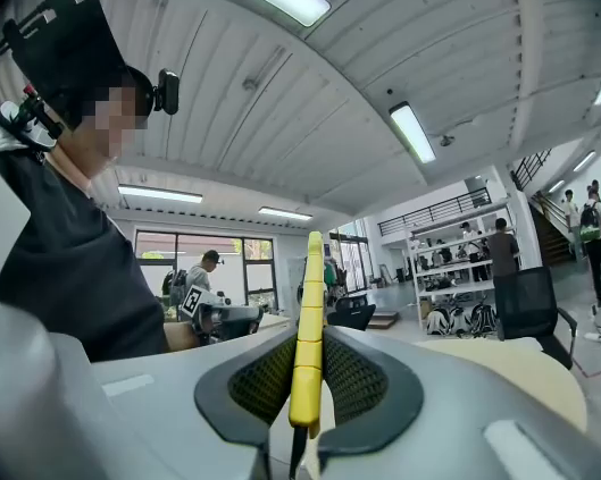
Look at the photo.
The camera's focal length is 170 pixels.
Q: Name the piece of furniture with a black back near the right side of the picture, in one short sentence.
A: It is a black office chair.
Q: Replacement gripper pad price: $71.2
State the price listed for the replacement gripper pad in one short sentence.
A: The replacement gripper pad costs $71.2.
Q: Judging from the image, how far is the point at [307, 333] from the spot at [198, 114]? Measure in m. Answer in JSON.
A: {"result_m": 2.10}
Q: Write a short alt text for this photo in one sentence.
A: A gripper holds a segmented yellow object in a busy indoor workspace with people in the background.
Q: Depth comparison between the point at [307, 333] and the spot at [227, 229]: which is farther? Answer in JSON.
A: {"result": "spot at [227, 229]"}
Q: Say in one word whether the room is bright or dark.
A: Bright
